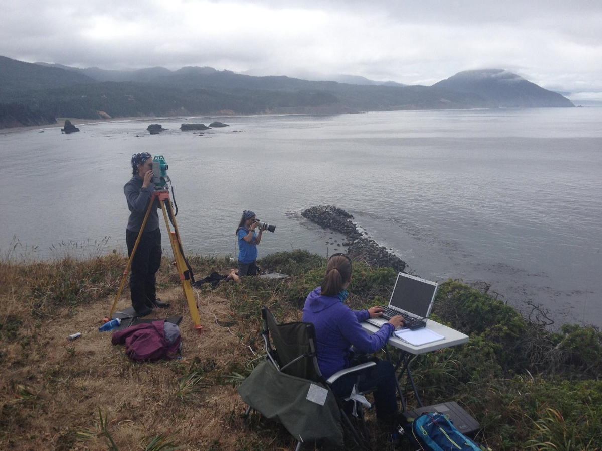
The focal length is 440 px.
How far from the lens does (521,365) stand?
5.96m

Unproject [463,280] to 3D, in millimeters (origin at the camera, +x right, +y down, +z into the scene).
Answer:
(4390, 1504, 11794)

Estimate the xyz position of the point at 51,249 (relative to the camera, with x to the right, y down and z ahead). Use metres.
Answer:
(-7.73, 0.74, 13.50)

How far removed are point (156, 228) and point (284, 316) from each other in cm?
205

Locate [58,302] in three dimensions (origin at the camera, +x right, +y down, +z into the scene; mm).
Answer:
(-3272, 1043, 5892)

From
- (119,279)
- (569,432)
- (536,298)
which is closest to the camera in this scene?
(569,432)

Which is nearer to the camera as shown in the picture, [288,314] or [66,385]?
[66,385]

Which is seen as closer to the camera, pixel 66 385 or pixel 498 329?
pixel 66 385

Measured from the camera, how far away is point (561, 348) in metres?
5.99

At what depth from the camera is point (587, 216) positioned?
18478mm

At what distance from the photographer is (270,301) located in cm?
632

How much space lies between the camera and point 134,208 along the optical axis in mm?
5083

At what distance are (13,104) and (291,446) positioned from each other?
9301 cm

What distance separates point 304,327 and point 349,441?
1048 mm

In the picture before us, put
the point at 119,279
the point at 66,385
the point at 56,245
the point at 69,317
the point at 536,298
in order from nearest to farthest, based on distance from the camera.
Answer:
the point at 66,385 → the point at 69,317 → the point at 119,279 → the point at 536,298 → the point at 56,245

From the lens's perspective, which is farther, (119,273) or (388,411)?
(119,273)

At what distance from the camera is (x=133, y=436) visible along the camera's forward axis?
3.28 m

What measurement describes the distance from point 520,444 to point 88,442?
3212mm

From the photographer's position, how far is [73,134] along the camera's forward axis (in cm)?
6577

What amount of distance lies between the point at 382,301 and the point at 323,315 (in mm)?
3165

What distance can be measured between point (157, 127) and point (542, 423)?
239 feet

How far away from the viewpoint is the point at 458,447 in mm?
3007

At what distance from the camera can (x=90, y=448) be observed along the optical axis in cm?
315
